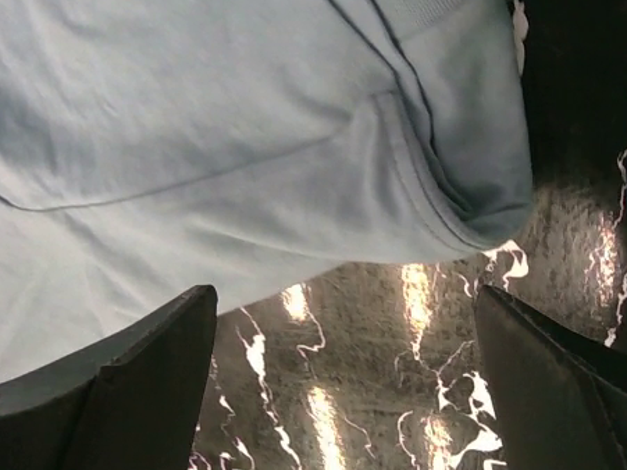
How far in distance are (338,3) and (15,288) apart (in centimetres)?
29.9

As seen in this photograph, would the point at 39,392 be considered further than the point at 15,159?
No

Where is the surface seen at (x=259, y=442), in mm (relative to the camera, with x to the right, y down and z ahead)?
(-31, 121, 321)

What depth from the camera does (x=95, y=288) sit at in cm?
29.9

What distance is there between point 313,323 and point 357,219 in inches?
3.71

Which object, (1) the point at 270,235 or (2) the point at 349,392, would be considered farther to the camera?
(2) the point at 349,392

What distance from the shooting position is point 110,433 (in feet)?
0.29

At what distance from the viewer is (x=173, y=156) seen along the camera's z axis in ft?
0.77

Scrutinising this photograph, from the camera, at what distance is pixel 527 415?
10.6 cm

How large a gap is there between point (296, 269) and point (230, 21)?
0.321ft

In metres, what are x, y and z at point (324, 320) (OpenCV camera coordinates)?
(0.005, 0.039, 0.252)

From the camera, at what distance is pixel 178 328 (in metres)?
0.12

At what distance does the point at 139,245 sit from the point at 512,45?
180mm

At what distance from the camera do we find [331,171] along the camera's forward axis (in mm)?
192

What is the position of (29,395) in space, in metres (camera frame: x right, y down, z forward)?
(-0.040, 0.023, 0.080)

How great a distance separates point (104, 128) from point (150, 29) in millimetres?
53

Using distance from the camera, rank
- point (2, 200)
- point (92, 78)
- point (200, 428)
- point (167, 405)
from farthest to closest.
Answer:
point (200, 428), point (2, 200), point (92, 78), point (167, 405)

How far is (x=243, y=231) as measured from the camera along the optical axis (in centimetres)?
21.9

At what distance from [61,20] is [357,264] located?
0.17m

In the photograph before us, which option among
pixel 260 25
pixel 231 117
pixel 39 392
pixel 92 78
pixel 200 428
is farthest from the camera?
pixel 200 428

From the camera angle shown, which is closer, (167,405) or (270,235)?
(167,405)

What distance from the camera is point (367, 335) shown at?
243mm

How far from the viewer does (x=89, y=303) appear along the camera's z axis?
0.33 metres
